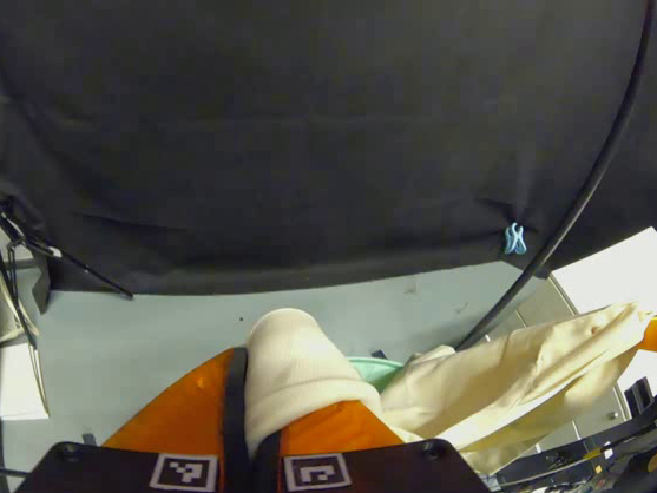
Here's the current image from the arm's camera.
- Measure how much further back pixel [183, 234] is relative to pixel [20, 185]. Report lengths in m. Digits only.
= 0.286
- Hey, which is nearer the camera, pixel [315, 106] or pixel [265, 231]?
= pixel [315, 106]
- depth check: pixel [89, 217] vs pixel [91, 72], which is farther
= pixel [89, 217]
